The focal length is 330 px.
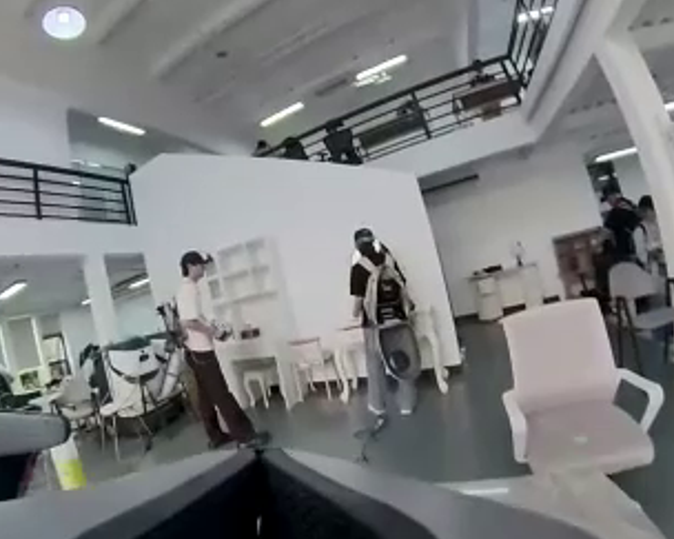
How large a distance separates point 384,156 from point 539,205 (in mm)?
2570

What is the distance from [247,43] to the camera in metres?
5.517

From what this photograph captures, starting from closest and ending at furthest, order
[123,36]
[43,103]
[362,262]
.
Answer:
[362,262] < [43,103] < [123,36]

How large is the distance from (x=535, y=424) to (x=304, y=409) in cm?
234.5

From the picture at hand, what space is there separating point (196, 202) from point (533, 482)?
431.7 centimetres

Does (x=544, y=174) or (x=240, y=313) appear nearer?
(x=240, y=313)

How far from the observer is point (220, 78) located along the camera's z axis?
20.320 ft

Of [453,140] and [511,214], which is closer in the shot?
[453,140]

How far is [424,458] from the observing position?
1907 millimetres

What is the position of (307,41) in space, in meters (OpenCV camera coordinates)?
(-0.412, -4.428, 5.872)

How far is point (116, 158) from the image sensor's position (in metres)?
6.170

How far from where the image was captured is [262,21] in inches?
201.80

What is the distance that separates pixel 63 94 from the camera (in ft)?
12.267

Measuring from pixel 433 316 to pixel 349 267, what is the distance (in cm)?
96.5

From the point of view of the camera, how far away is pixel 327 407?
3127 mm

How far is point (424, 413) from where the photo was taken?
2525 millimetres

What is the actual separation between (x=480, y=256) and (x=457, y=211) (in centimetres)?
78.3

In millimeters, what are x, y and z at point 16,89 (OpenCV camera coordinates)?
(-4293, -2666, 3057)

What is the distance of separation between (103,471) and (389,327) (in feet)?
9.210

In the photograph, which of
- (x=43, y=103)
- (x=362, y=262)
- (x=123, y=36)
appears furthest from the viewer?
(x=123, y=36)

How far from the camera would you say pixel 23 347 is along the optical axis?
15.961 feet

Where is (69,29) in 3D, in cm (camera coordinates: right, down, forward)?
(-298.3, -296.9, 271.8)

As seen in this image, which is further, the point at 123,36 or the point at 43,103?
the point at 123,36
